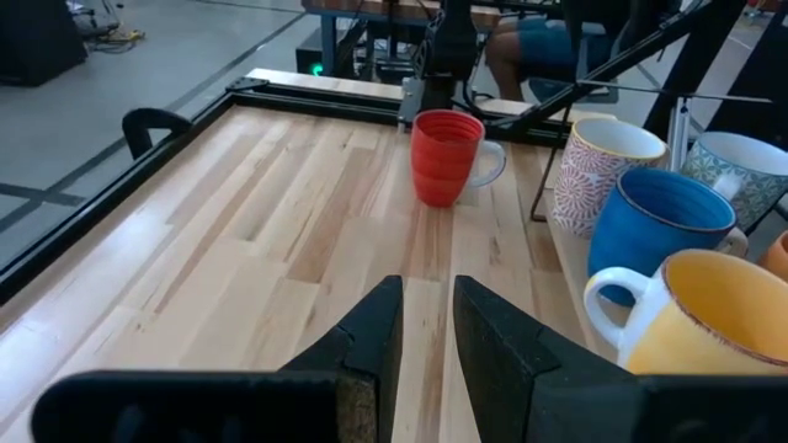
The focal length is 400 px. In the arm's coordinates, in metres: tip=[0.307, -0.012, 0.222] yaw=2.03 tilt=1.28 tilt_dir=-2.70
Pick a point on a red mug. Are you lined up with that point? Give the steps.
Red mug: pixel (446, 156)
Spot straight below the gripper: below the image
Error right in the image ≈ 0.053 m
Error up in the image ≈ 0.341 m
Image right, in the arm's axes = (cos(yaw), sin(yaw)) = (cos(2.03), sin(2.03)) = (-0.443, 0.896)
Image up, in the arm's axes = (-sin(yaw), cos(yaw)) = (-0.896, -0.443)
Move = error right × image right + error up × image up = 0.053 × (-0.443, 0.896) + 0.341 × (-0.896, -0.443) = (-0.329, -0.104) m
Goal = tip + move = (0.307, -0.012) + (-0.329, -0.104) = (-0.022, -0.116) m
Length of the move = √((-0.329)² + (-0.104)²) = 0.345 m
Lined up (within 0.02 m)? 0.345 ≥ 0.02, so no
